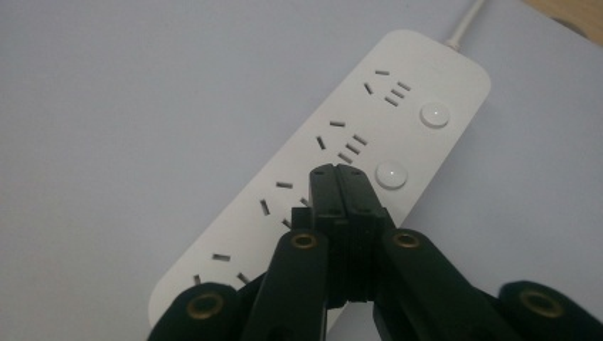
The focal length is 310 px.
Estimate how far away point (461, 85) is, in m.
0.167
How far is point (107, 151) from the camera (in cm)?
18.6
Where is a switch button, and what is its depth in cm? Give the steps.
Pixel: (391, 174)
Edge pixels: (376, 175), (407, 175)
Apparent span = 407 - 376 = 31 px
Actual span ~ 1.5 cm
Distance from the camera = focal length * actual span / apparent span = 310 * 1.5 / 31 = 15.0 cm
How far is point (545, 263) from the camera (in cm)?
16.1
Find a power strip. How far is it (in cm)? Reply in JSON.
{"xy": [299, 198], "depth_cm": 14.1}
